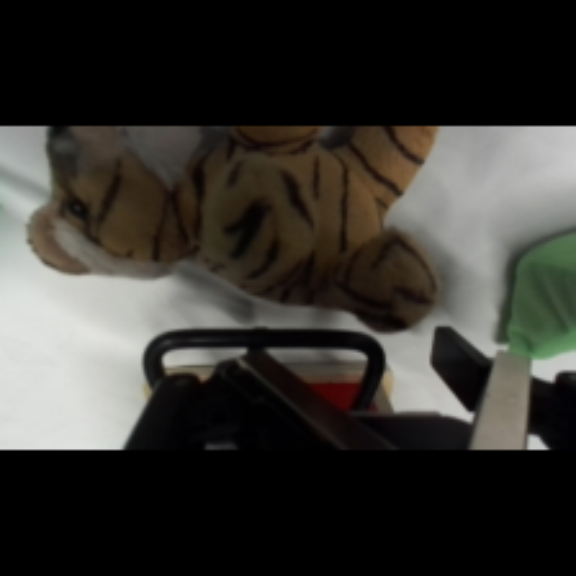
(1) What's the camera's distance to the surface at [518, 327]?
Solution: 17.6 cm
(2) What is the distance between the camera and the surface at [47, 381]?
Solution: 19.8 cm
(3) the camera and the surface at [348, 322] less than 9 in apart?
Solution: yep
